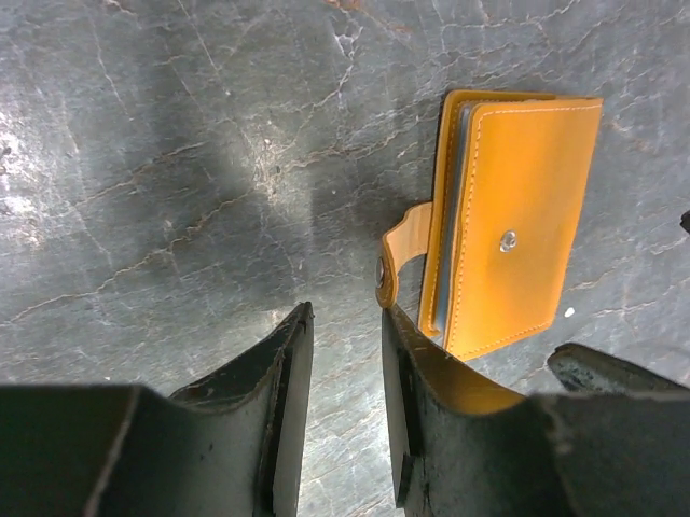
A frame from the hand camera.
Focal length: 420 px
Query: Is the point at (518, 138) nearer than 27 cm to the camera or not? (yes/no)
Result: Yes.
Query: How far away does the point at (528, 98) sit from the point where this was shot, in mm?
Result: The depth is 171 mm.
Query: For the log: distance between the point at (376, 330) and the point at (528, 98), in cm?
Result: Just about 11.4 cm.
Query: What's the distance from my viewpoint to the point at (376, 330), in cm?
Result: Maybe 18.0 cm.
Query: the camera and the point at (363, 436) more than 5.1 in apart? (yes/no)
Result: Yes.
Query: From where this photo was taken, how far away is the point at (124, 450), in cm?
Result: I'd estimate 3.2 cm.
